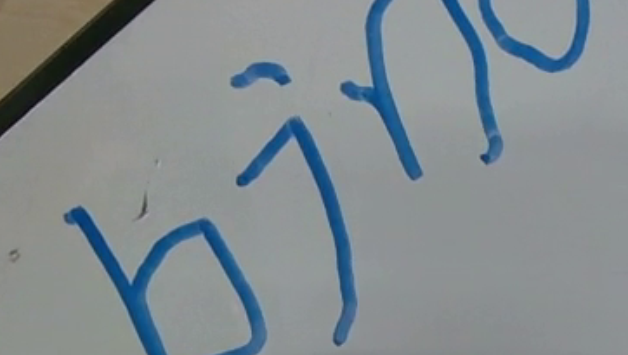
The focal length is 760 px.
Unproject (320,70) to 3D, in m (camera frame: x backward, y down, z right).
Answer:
(-0.183, -0.025, 0.001)

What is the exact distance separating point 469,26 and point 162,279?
0.096 m

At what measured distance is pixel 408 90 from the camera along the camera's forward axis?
187 mm

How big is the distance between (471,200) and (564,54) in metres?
0.043

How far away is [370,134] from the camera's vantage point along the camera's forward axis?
186 millimetres

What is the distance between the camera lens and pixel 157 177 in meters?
0.177

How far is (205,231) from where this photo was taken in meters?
0.180

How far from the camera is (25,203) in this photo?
0.172 metres

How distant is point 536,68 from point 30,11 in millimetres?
496

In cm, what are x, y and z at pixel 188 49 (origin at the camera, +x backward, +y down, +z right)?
(-17.7, -2.9, -2.9)

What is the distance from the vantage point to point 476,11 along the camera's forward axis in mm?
189

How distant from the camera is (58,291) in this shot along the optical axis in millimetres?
174

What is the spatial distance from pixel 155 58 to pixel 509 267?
0.102m

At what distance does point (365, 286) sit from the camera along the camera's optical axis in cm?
18.7

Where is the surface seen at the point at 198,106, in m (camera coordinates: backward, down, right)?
(-0.178, -0.016, -0.027)

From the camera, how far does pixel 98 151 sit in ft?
0.572

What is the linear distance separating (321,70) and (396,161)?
0.094 feet

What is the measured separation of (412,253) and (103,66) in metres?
0.086
